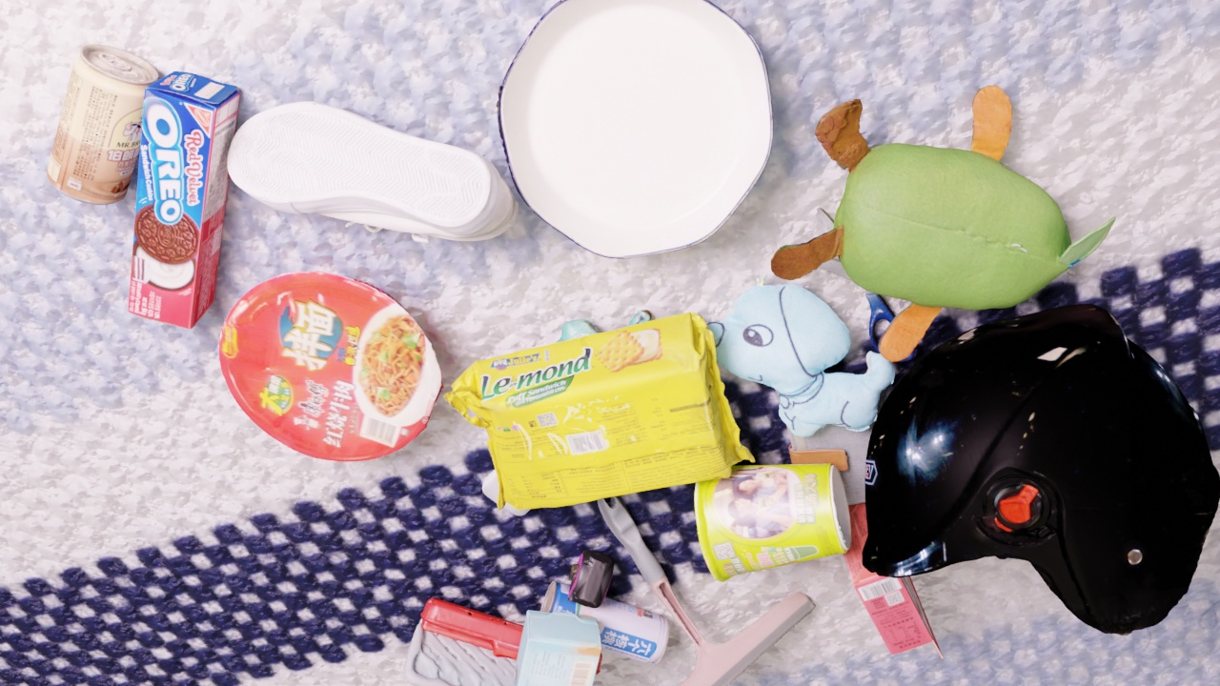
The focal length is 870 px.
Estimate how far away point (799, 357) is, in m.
0.742
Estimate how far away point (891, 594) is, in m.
0.831
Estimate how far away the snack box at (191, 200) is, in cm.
72.6
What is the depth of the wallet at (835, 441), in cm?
82.6
